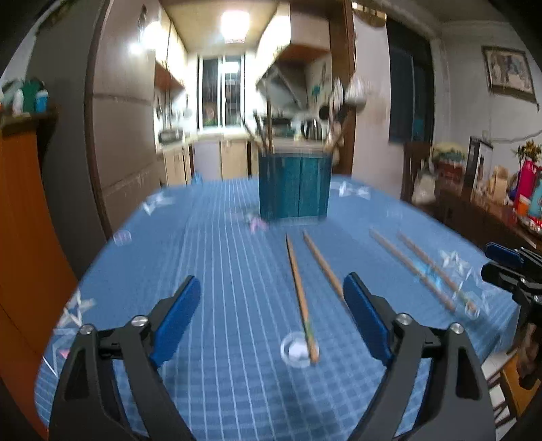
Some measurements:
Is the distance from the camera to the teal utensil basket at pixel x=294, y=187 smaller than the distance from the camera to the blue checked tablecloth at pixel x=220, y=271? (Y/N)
N.
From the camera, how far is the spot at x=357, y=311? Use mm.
86 millimeters, roughly.
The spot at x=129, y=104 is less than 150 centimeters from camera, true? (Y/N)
Y.
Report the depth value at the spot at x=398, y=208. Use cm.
Somewhere near 50.1 centimeters.
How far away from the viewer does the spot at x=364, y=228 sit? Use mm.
Maybe 396 millimeters.
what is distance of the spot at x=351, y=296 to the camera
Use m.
The camera is 0.096 meters from the spot at x=351, y=296.
